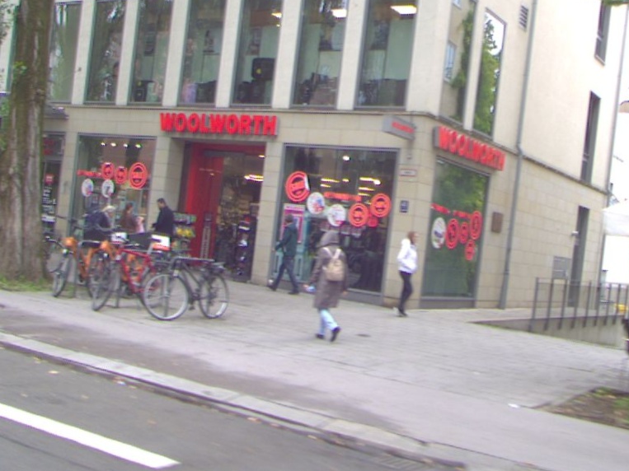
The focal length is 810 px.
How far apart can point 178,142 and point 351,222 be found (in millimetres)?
6249

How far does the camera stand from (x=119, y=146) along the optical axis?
2563 cm

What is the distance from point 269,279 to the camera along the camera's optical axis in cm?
2008

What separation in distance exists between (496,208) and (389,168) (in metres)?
3.46

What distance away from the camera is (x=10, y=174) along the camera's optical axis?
1470cm

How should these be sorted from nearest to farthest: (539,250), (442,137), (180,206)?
1. (442,137)
2. (180,206)
3. (539,250)

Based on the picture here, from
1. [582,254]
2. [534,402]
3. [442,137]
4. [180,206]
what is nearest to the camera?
[534,402]

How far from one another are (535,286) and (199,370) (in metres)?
18.0

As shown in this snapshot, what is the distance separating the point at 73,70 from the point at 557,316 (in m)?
17.0

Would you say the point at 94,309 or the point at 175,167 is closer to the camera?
the point at 94,309

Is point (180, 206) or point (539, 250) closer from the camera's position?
point (180, 206)

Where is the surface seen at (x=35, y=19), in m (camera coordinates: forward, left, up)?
(14.56, 4.89, 3.66)

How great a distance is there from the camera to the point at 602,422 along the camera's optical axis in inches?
320

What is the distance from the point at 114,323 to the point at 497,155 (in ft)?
41.4

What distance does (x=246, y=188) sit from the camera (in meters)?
31.2

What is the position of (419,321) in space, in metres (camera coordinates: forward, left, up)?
(15.81, -2.05, -1.62)

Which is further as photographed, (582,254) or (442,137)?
(582,254)

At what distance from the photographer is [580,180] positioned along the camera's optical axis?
2733 centimetres

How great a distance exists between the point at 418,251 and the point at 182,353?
31.0ft

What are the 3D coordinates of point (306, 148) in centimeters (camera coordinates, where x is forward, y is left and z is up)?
(2032, 19, 207)

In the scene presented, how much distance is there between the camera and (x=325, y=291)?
11.9 m

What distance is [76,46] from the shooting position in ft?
88.1

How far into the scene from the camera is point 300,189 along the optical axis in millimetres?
19771
